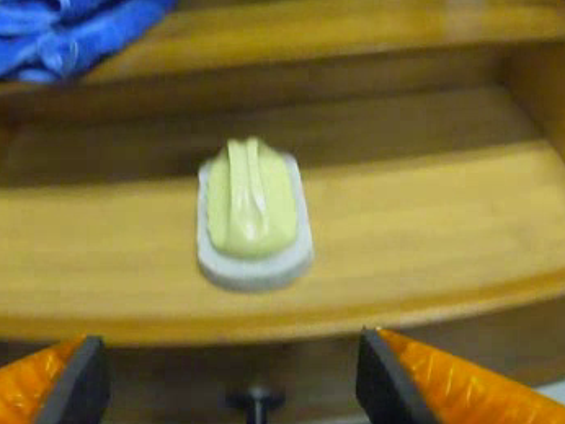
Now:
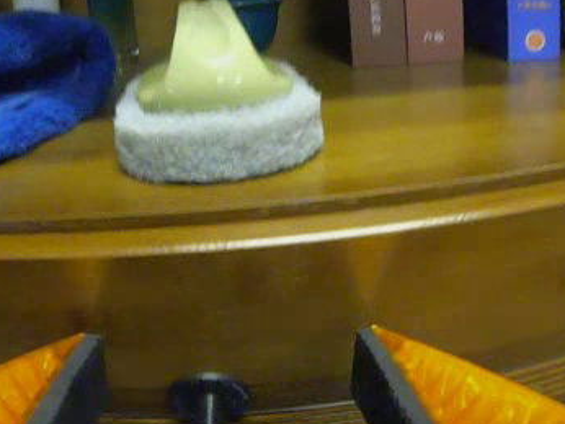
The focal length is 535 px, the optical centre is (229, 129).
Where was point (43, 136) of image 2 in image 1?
[149, 24]
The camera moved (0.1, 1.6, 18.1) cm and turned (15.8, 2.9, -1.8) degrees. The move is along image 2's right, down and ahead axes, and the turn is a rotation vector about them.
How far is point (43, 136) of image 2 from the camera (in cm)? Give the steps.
In image 1: (149, 24)
Lens distortion: too large to triangulate
Estimated depth ≈ 23.1 cm
